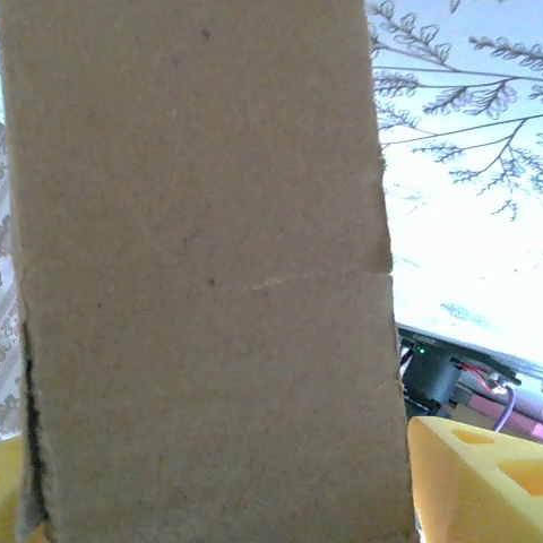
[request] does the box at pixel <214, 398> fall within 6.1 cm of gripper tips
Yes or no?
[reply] Yes
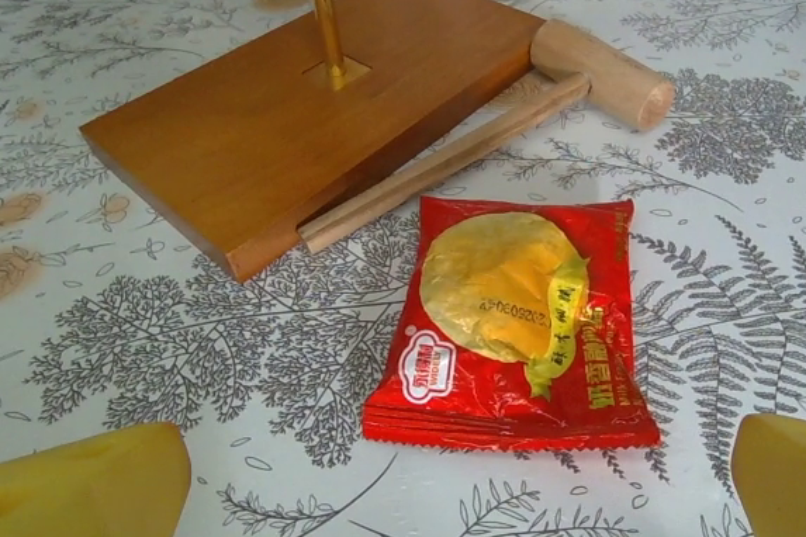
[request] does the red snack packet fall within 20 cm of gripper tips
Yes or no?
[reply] Yes
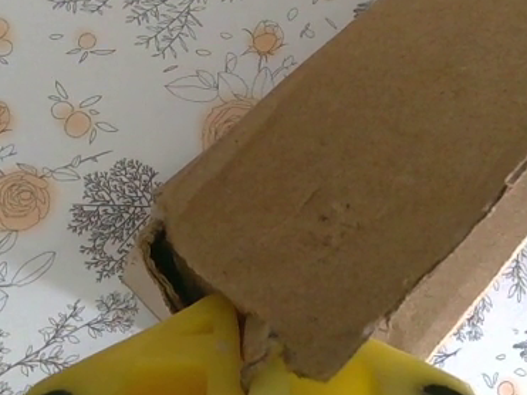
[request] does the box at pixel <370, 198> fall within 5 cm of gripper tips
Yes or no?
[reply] Yes
